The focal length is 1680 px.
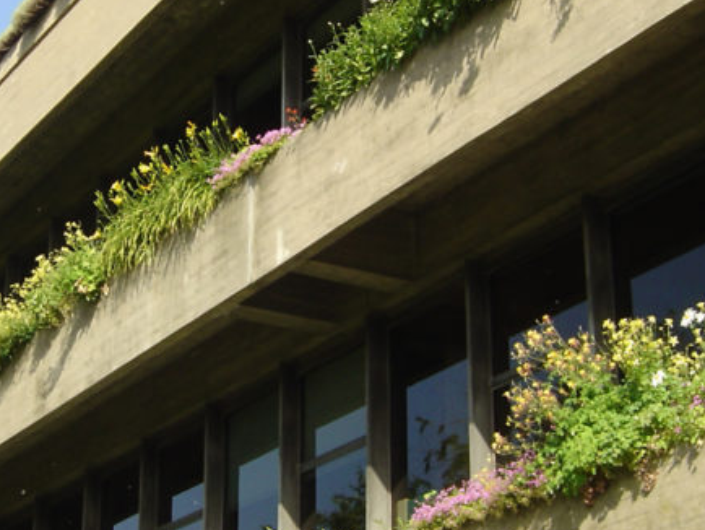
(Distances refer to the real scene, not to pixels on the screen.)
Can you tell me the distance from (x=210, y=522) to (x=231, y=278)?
3093 mm

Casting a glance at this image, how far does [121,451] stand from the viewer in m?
18.2

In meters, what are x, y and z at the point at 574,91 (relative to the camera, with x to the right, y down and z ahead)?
(1.43, -1.13, 11.18)

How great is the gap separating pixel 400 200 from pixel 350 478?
2840 millimetres

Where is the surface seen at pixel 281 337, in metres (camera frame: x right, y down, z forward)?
(-0.65, 0.66, 15.42)

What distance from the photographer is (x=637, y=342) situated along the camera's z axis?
1088 cm

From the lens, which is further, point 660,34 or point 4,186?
point 4,186

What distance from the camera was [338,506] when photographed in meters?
14.5

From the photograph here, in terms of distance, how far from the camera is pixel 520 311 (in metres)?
13.2

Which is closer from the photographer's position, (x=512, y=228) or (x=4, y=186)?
(x=512, y=228)

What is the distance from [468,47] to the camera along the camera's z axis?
12.0 m

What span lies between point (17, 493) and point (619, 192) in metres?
10.5

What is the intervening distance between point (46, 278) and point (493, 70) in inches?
275

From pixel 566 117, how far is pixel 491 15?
100cm

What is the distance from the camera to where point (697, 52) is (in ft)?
37.6

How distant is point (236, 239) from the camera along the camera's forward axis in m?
14.2

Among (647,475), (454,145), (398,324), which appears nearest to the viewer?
(647,475)

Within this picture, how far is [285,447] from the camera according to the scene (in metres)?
15.2

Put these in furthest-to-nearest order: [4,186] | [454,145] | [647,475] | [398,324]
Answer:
[4,186], [398,324], [454,145], [647,475]

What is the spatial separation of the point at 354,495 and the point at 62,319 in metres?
4.09

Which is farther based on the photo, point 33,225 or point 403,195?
point 33,225

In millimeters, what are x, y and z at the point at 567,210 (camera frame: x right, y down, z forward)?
(1580, -404, 12709)

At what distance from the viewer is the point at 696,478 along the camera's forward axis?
373 inches
